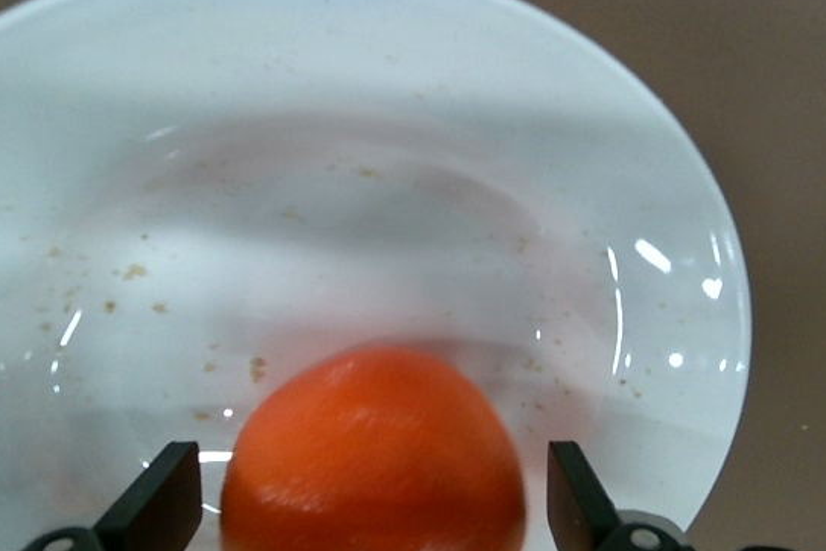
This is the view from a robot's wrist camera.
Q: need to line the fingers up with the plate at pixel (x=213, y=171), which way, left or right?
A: left
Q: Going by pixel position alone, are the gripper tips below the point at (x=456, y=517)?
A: no
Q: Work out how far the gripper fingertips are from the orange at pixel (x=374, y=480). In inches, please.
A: 1.3
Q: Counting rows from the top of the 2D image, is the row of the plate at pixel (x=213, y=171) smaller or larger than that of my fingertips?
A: smaller
